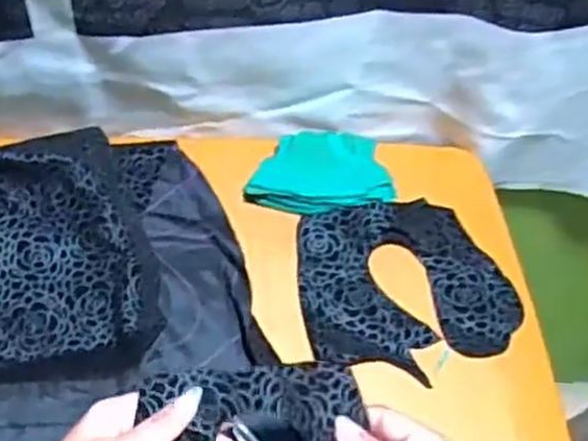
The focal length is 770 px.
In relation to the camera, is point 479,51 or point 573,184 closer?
point 479,51

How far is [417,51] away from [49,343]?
0.358m

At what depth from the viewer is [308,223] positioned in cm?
63.5

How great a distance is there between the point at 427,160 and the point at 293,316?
188mm

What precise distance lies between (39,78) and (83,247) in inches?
5.32

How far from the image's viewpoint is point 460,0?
56.0 cm

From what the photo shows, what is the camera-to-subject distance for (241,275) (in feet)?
1.969

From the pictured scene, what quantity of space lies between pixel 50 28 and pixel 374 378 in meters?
0.350

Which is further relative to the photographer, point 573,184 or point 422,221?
point 573,184

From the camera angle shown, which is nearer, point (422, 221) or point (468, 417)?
point (468, 417)

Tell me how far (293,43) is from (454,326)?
0.831ft

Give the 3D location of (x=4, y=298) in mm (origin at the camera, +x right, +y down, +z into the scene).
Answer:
(-220, 60, 557)

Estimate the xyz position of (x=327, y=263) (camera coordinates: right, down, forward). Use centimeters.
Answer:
(2.6, 3.5, 62.7)

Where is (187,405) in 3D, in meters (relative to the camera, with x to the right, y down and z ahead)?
(-0.058, 0.101, 0.412)

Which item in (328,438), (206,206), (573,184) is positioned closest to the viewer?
(328,438)

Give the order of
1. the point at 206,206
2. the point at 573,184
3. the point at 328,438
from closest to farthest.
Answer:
the point at 328,438 → the point at 206,206 → the point at 573,184

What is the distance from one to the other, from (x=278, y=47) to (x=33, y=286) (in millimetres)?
265

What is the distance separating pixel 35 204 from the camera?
587 mm

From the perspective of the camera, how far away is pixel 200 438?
419 mm

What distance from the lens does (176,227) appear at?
62.0 centimetres

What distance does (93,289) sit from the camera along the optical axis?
57.4 cm

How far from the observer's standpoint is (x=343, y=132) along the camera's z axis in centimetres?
66.6

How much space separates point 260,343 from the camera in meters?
0.577
